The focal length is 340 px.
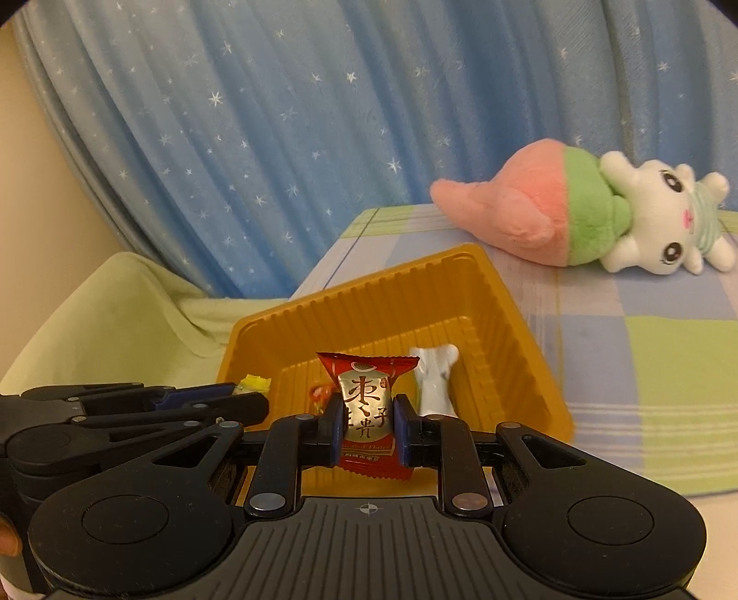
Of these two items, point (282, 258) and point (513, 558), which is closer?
point (513, 558)

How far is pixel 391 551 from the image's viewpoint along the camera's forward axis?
46 millimetres

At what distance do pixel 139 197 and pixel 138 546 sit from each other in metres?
1.167

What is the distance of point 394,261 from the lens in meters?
0.468

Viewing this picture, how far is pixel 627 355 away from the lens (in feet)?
0.798

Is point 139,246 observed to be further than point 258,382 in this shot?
Yes

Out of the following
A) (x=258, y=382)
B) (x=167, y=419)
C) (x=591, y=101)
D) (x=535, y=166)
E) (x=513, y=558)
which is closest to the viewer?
(x=513, y=558)

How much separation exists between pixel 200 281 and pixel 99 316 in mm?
382

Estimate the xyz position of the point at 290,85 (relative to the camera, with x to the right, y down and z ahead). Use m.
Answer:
(-0.144, -0.433, 0.522)

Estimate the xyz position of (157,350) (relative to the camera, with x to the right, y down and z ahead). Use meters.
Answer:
(-0.724, 0.106, 1.025)

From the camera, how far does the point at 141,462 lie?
0.062 meters

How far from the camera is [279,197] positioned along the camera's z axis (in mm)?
733

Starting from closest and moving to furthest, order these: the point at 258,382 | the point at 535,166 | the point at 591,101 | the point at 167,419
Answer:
the point at 167,419, the point at 258,382, the point at 535,166, the point at 591,101

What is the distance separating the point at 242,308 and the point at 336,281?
51.0 cm

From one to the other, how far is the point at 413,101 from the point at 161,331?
103.4 centimetres

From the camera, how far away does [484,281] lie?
28.2cm

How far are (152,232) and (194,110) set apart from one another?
54.8 cm

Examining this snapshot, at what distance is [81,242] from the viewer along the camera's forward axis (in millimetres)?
954

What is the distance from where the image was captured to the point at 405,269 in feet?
1.073

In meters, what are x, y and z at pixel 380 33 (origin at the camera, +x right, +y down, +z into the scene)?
(0.019, -0.456, 0.410)

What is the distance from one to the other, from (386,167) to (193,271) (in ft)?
2.636

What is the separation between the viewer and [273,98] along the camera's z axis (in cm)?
55.2
